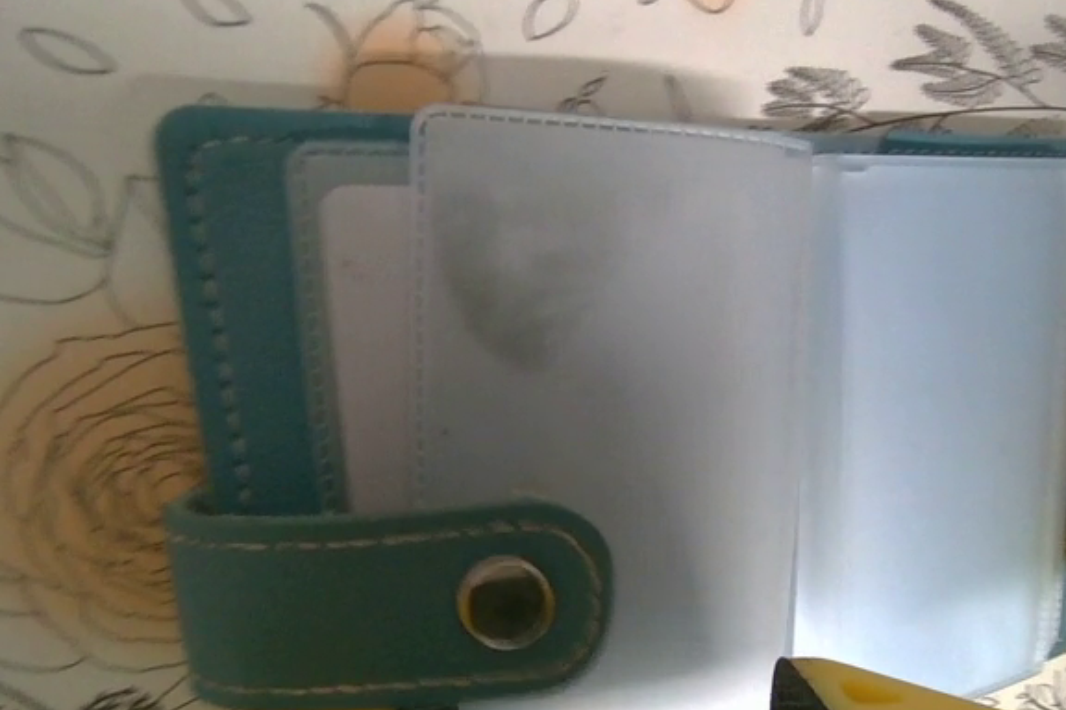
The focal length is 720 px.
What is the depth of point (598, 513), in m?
0.087
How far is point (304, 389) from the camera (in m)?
0.081
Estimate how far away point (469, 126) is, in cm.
7.9
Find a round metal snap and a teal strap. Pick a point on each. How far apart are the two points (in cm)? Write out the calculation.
Round metal snap: at (504, 598), depth ≈ 7.5 cm
Teal strap: at (335, 611), depth ≈ 7.3 cm
Difference across the image ≈ 1.7 cm
Depth difference = 7.5 - 7.3 = 0.2 cm
Straight-line distance = √(difference across the image² + depth difference²) = √(1.7² + 0.2²) = 1.7 cm
